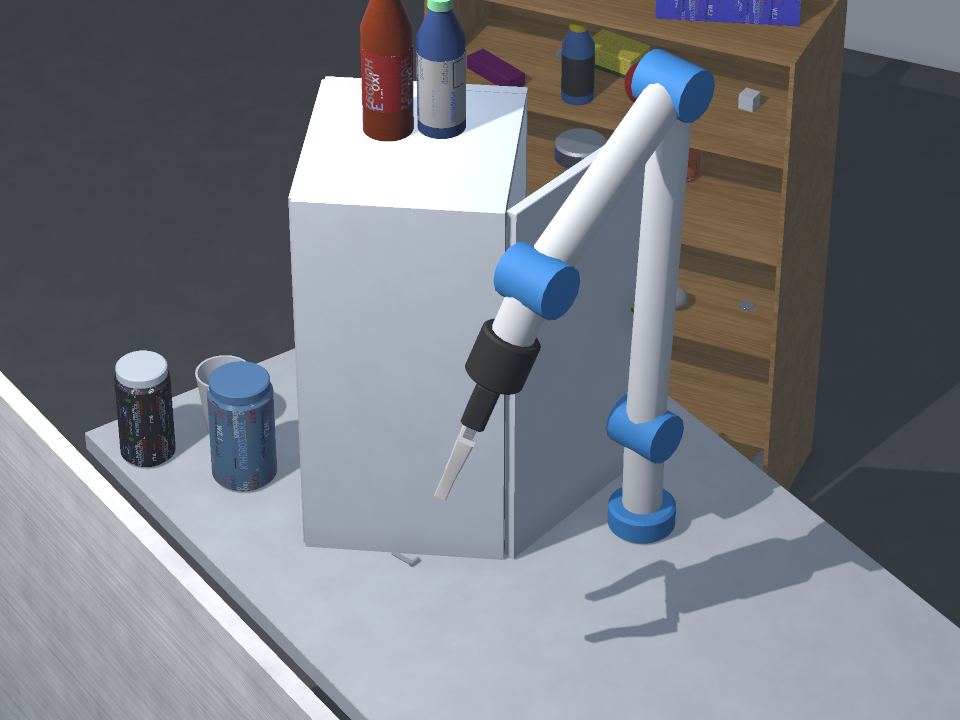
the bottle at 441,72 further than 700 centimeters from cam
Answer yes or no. no
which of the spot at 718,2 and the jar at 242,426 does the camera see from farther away That would be the spot at 718,2.
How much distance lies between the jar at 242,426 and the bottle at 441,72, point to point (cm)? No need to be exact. It's about 55 centimeters.
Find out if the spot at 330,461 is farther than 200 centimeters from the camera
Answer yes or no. yes
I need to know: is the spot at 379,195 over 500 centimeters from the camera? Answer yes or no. no
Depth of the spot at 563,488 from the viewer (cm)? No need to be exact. I'd estimate 384 centimeters.
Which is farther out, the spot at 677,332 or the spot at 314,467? The spot at 677,332 is the more distant one.
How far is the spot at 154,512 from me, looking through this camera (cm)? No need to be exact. Somewhere near 391 centimeters.
